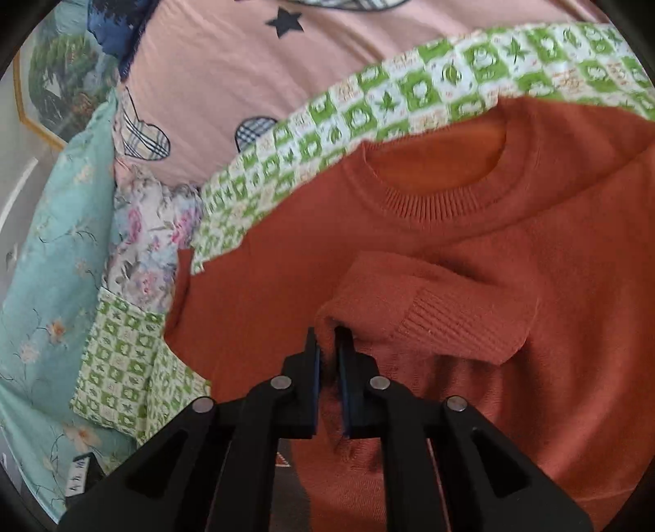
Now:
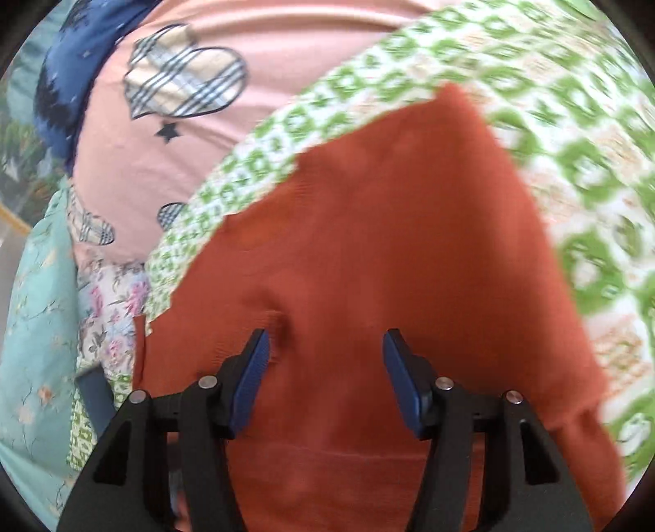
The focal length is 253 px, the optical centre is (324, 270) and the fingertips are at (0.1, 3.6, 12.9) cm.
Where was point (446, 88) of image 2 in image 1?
out of view
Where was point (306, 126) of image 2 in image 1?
[495, 69]
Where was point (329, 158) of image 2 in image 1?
[550, 115]
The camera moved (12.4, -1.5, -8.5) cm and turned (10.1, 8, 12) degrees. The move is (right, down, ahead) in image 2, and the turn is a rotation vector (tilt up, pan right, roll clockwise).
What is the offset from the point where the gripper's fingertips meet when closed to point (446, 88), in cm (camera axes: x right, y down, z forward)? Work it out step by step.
In image 1: out of view, so can't triangulate
Depth by eye ≈ 12.4 cm
Right of the camera ≈ 8.3 cm
Down from the camera ≈ -12.4 cm
Offset = (right, down, depth) - fingertips = (8.3, -12.4, 12.4) - (0.1, 3.6, 12.9) = (8.2, -16.0, -0.5) cm
Between the fingers? no
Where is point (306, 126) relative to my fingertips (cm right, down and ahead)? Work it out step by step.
In image 1: (495, 69)
Lens distortion: too large to triangulate
Depth by eye ≈ 27.5 cm
Right of the camera ≈ -2.2 cm
Down from the camera ≈ -17.6 cm
Offset = (right, down, depth) - fingertips = (-2.2, -17.6, 27.5) - (0.1, 3.6, 12.9) = (-2.3, -21.2, 14.6) cm
Between the fingers? no
